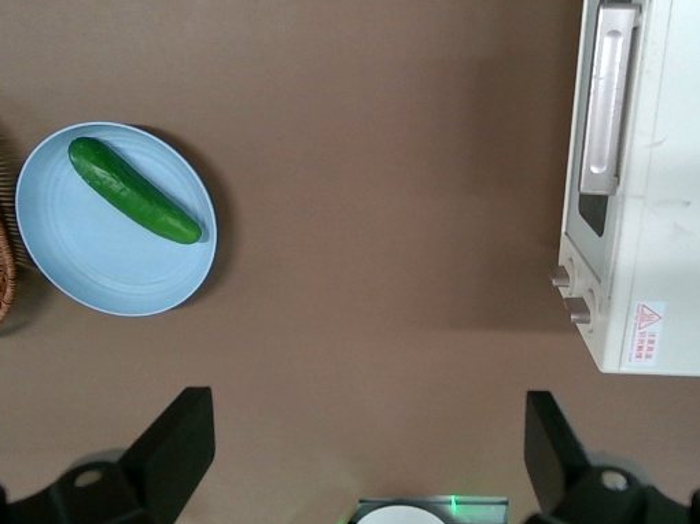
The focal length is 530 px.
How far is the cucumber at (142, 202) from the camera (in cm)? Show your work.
Actual size ≈ 15.9 cm
Opposite edges: (72, 143), (190, 243)
Size in the image = √((190 − 72)² + (243 − 143)²) = 155 px
Distance from the camera = focal length × actual size ÷ size in the image = 530 × 15.9 ÷ 155 = 54.4 cm
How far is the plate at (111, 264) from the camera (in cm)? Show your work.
Actual size ≈ 22.6 cm
Opposite edges: (40, 143), (191, 294)
Size in the image = √((191 − 40)² + (294 − 143)²) = 214 px
Distance from the camera = focal length × actual size ÷ size in the image = 530 × 22.6 ÷ 214 = 56.0 cm
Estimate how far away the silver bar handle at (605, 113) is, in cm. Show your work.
Actual size ≈ 13.1 cm
Opposite edges: (595, 193), (619, 4)
Size in the image = √((619 − 595)² + (193 − 4)²) = 191 px
Distance from the camera = focal length × actual size ÷ size in the image = 530 × 13.1 ÷ 191 = 36.4 cm
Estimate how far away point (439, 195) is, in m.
0.589
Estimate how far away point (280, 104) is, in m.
0.565
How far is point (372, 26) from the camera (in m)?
0.541
